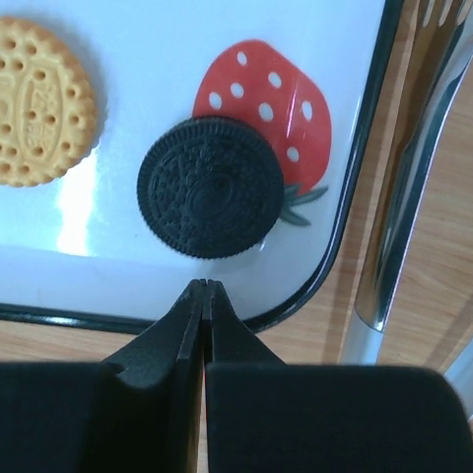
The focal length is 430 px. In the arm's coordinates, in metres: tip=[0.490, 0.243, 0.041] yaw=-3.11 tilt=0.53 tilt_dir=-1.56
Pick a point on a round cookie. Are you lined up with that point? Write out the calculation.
Round cookie: pixel (8, 89)
Where the gripper would land: (207, 277)
Error right in the image ≈ -0.059 m
Error up in the image ≈ 0.067 m
Image right, in the arm's axes = (cos(yaw), sin(yaw)) = (cos(-3.11), sin(-3.11)) = (-1.000, -0.032)
Image up, in the arm's axes = (-sin(yaw), cos(yaw)) = (0.032, -1.000)
Move = error right × image right + error up × image up = -0.059 × (-1.000, -0.032) + 0.067 × (0.032, -1.000) = (0.061, -0.065) m
Goal = tip + move = (0.490, 0.243) + (0.061, -0.065) = (0.551, 0.178) m
Length of the move = √(0.061² + (-0.065)²) = 0.089 m
Lined up (within 0.02 m)? 0.089 ≥ 0.02, so no
